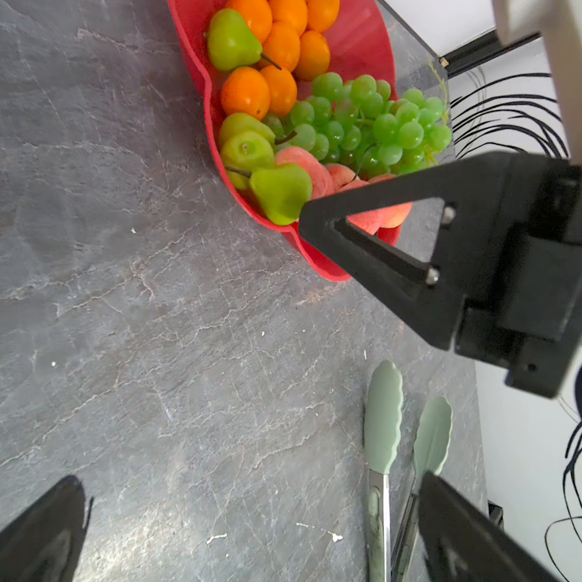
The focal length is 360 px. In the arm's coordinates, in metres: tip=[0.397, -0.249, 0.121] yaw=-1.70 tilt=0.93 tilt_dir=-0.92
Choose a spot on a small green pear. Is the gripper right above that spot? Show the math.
Small green pear: at (233, 46)
Going straight down, the gripper lands at: (89, 421)
Error right in the picture: about 0.061 m
Error up in the picture: about 0.205 m
Picture right, in the arm's axes = (cos(yaw), sin(yaw)) = (cos(-1.70), sin(-1.70)) = (-0.129, -0.992)
Picture up, in the arm's axes = (-sin(yaw), cos(yaw)) = (0.992, -0.129)
Move = error right * picture right + error up * picture up = 0.061 * (-0.129, -0.992) + 0.205 * (0.992, -0.129) = (0.195, -0.087) m
Target = tip + move = (0.397, -0.249) + (0.195, -0.087) = (0.592, -0.336) m
Length of the move = sqrt(0.195^2 + (-0.087)^2) = 0.214 m
Lined up (within 0.02 m)? 0.214 >= 0.02, so no
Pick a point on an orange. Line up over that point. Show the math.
Orange: at (247, 1)
Going straight down, the gripper lands at: (89, 421)
Error right in the picture: about 0.073 m
Error up in the picture: about 0.241 m
Picture right, in the arm's axes = (cos(yaw), sin(yaw)) = (cos(-1.70), sin(-1.70)) = (-0.129, -0.992)
Picture up, in the arm's axes = (-sin(yaw), cos(yaw)) = (0.992, -0.129)
Move = error right * picture right + error up * picture up = 0.073 * (-0.129, -0.992) + 0.241 * (0.992, -0.129) = (0.230, -0.104) m
Target = tip + move = (0.397, -0.249) + (0.230, -0.104) = (0.627, -0.353) m
Length of the move = sqrt(0.230^2 + (-0.104)^2) = 0.252 m
Lined up before moving (within 0.02 m)? 0.252 >= 0.02, so no
